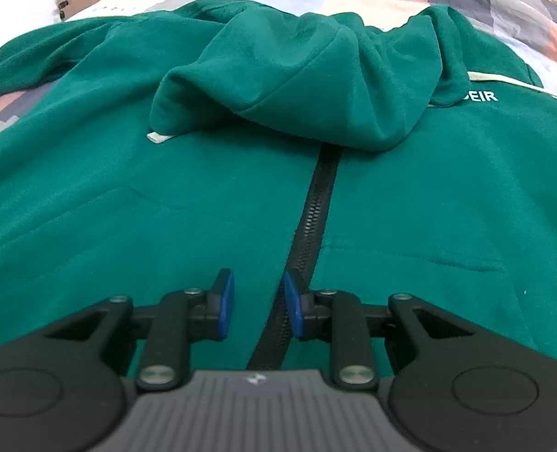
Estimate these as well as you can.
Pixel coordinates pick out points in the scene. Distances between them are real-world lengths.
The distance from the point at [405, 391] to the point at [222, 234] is 6 inches.
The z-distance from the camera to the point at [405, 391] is 2 inches.
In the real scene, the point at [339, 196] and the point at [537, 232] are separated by 6 inches, point to point.
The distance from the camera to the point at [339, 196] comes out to 8 inches.
